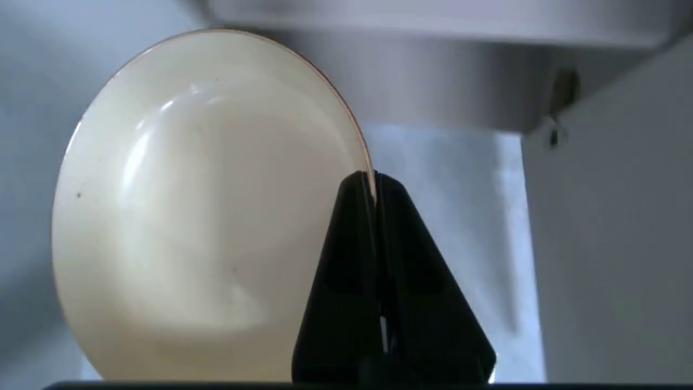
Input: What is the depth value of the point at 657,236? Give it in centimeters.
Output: 28.4 cm
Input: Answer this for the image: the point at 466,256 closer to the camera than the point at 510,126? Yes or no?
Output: No
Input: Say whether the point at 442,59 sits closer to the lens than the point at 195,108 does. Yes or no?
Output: No
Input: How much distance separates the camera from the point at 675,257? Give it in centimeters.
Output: 26.6 cm
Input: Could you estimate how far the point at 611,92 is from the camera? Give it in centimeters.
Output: 34.1 cm
